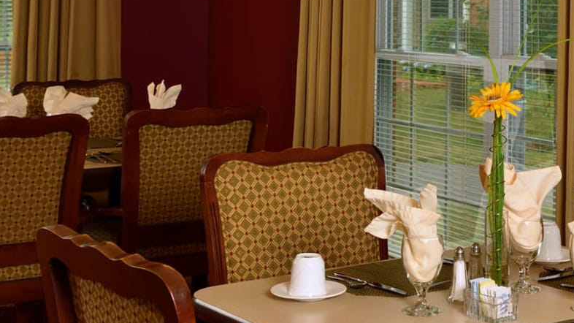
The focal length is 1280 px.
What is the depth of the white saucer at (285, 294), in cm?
289.1
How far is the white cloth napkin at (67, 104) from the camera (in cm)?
526.2
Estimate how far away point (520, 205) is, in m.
2.826
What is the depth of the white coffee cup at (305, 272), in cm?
283.2
